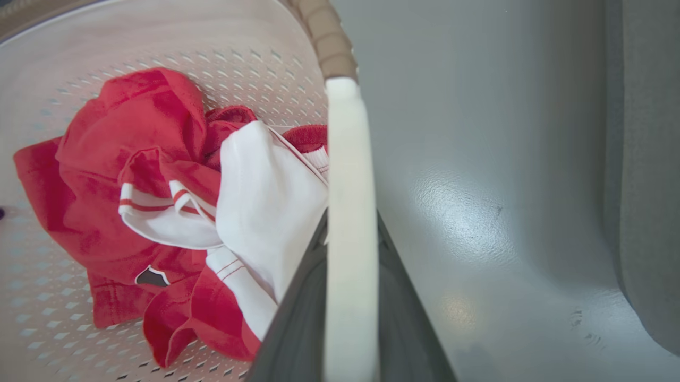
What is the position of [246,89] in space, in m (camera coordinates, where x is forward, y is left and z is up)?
(0.163, 0.059, 0.063)

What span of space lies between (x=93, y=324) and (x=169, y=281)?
8.5 cm

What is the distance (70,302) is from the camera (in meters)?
0.193

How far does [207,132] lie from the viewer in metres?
0.169

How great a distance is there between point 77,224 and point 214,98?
134mm

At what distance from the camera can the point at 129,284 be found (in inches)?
7.53

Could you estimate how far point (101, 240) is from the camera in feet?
0.595

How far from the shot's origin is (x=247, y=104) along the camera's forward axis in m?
0.175

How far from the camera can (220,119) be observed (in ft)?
0.586

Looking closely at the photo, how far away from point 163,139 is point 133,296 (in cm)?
13.8

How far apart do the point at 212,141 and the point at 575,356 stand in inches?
13.30

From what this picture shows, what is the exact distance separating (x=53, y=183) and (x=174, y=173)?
4.40 inches

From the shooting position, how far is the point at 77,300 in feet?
0.641

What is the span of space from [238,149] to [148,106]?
0.232ft

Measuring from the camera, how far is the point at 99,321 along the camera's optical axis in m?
0.193

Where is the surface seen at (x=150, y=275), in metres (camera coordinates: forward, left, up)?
(0.185, 0.137, -0.062)

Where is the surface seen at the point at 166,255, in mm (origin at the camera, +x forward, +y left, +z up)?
(181, 122, -46)

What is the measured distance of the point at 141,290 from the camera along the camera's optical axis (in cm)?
20.0
